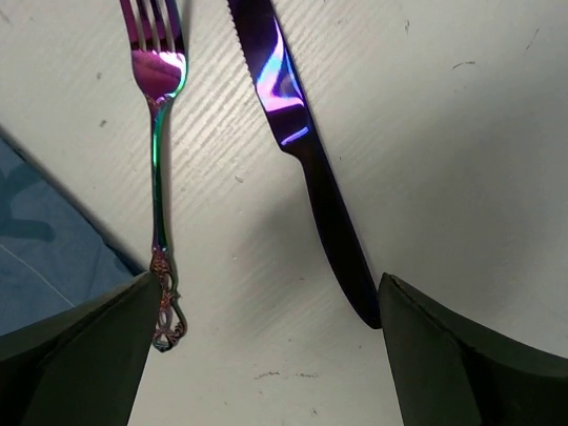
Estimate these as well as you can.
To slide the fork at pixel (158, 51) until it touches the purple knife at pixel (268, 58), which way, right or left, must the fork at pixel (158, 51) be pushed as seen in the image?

right

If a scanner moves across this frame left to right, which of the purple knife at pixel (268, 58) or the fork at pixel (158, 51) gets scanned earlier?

the fork

